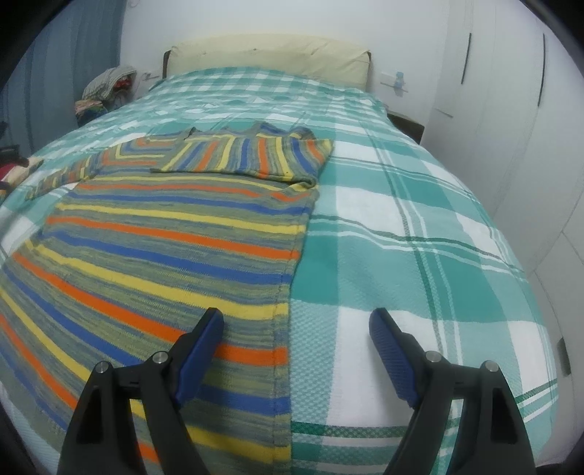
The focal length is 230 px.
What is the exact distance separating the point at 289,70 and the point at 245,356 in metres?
1.697

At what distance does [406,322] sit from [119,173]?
0.401 metres

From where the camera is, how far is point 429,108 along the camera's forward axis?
135.9 centimetres

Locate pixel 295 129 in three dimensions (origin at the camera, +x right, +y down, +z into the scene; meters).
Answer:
(0.002, -0.215, 0.355)

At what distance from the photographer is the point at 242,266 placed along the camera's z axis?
0.154 meters

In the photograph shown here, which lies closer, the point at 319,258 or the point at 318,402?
the point at 318,402

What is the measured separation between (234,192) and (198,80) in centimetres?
155.8

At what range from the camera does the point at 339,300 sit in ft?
0.474

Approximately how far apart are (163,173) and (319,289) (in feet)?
0.833

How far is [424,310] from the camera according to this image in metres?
0.143

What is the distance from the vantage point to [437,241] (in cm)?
20.0

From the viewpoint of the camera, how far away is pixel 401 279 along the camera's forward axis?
0.533 ft

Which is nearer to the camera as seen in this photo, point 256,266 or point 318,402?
point 318,402

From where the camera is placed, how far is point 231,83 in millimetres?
1098

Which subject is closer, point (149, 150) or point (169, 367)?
point (169, 367)

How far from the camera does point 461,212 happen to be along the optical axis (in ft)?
0.822

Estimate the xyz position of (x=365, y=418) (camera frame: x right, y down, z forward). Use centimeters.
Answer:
(3.7, 8.8, 9.0)
